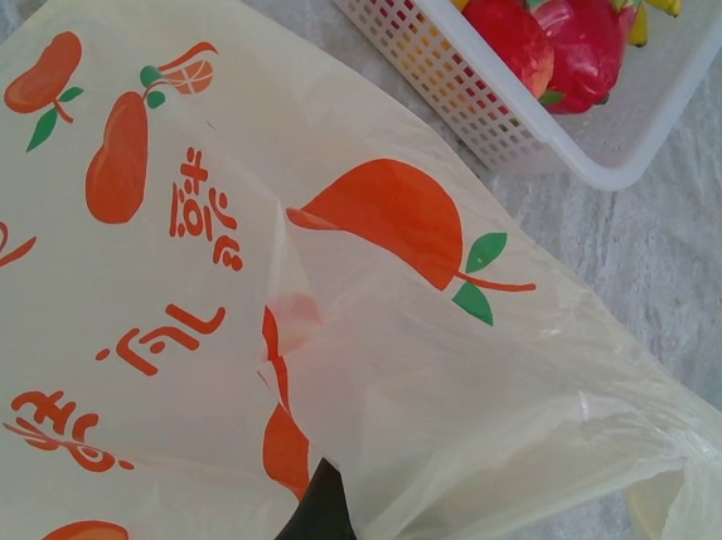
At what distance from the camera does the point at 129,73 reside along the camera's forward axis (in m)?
0.229

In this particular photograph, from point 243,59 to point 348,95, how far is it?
53 millimetres

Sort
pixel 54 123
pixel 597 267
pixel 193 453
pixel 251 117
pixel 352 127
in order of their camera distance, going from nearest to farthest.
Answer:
pixel 352 127
pixel 251 117
pixel 193 453
pixel 54 123
pixel 597 267

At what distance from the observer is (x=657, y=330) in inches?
17.02

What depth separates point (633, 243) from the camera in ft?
1.432

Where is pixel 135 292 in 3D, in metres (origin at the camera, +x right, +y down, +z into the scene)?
(-0.105, 0.011, 0.228)

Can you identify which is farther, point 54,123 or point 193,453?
point 54,123

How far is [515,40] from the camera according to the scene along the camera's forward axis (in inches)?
11.28

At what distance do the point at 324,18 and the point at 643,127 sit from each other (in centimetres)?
22.7

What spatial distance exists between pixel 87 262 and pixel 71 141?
0.061 metres

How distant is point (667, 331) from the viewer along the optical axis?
437 millimetres

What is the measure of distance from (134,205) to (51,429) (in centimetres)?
11.2

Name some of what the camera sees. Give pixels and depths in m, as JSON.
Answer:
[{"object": "plastic bag", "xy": [145, 344], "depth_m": 0.226}]

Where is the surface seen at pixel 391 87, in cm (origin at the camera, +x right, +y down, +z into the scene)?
(2.2, -13.3, 36.1)

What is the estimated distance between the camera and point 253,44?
7.84 inches

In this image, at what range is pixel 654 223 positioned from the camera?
1.481 ft

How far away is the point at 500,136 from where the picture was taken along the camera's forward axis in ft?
0.993

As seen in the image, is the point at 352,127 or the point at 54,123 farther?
the point at 54,123
